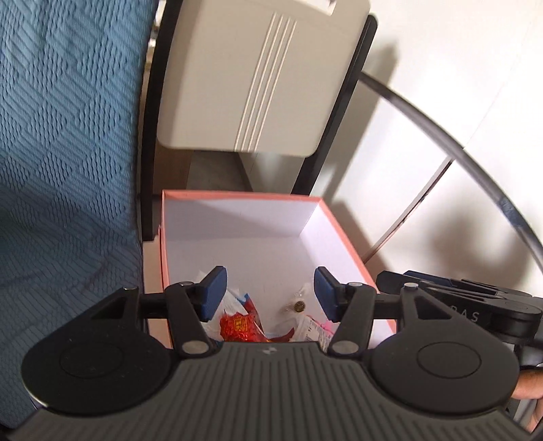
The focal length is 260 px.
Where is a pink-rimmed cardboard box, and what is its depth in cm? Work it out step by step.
Location: (238, 196)
Endpoints: (264, 330), (270, 193)
Apparent span = sqrt((270 - 264)**2 + (330 - 193)**2) = 137 px
Actual span ~ 24.3 cm
Depth = focal length * actual span / apparent span = 260 * 24.3 / 137 = 46.1 cm
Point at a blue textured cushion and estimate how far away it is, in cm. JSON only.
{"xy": [61, 136], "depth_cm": 26.8}
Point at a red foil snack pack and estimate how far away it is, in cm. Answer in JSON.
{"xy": [239, 326], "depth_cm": 30.0}
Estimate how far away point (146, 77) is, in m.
0.286
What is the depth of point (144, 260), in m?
0.411
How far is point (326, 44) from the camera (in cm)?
34.5
